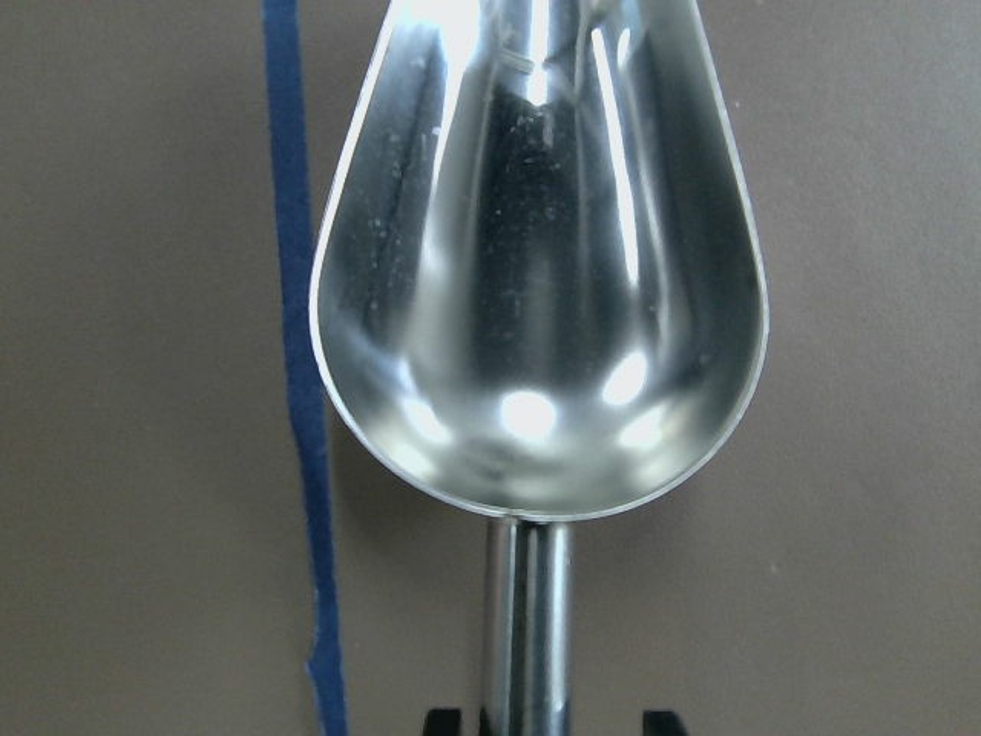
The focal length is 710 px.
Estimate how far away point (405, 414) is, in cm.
16.7
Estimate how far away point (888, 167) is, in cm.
20.1
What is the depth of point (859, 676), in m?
0.193
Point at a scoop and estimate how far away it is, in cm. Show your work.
Pixel: (540, 292)
Opposite edges: (321, 367), (761, 367)
Size in the image = 761 − 321 = 440 px
True size ≈ 10.4 cm
Depth = focal length × true size ÷ size in the image = 710 × 10.4 ÷ 440 = 16.8 cm
